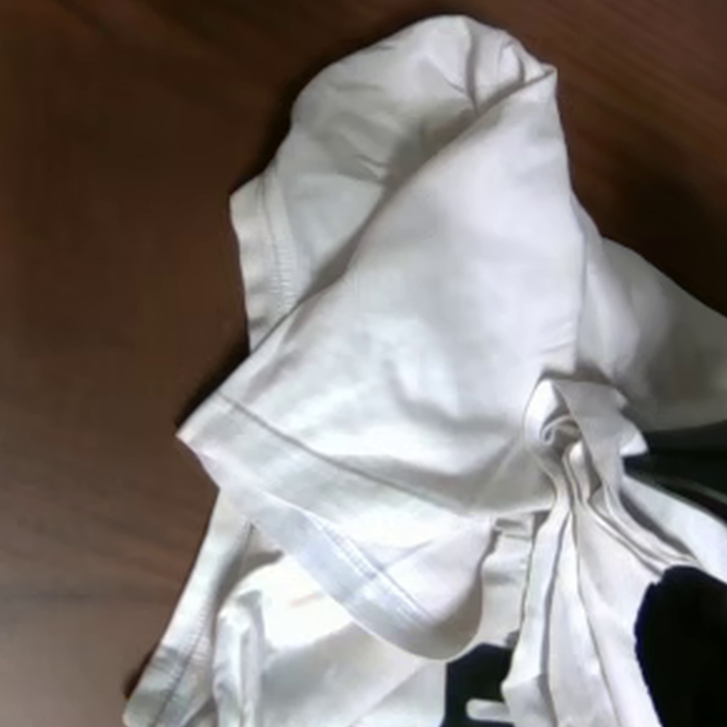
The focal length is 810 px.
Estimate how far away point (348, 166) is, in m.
0.305
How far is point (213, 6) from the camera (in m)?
0.302
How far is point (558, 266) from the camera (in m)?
0.323
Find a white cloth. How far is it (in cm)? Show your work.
Location: (475, 341)
Endpoints: (475, 23), (475, 643)
Span in the image = 643 − 23 = 620 px
Actual span ≈ 23.8 cm
Depth = focal length × actual span ÷ span in the image = 810 × 23.8 ÷ 620 = 31.1 cm
